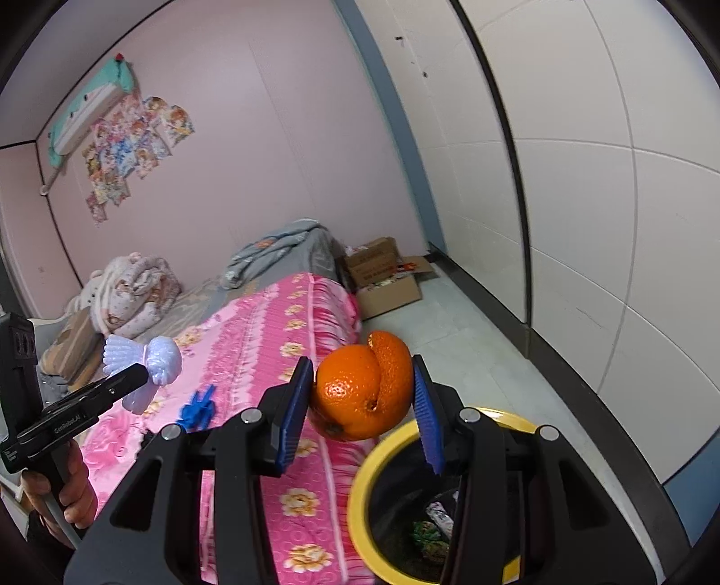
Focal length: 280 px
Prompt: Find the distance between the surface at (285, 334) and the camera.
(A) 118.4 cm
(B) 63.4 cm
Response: (B) 63.4 cm

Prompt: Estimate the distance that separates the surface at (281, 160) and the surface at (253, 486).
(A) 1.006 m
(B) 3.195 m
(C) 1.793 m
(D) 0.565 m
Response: (C) 1.793 m

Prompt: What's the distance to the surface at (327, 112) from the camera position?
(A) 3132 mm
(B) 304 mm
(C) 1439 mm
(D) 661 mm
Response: (C) 1439 mm

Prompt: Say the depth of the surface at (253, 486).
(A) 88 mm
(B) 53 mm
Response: (B) 53 mm

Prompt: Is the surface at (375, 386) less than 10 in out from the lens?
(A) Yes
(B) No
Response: (A) Yes

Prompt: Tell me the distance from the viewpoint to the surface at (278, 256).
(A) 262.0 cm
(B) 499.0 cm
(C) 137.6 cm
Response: (C) 137.6 cm

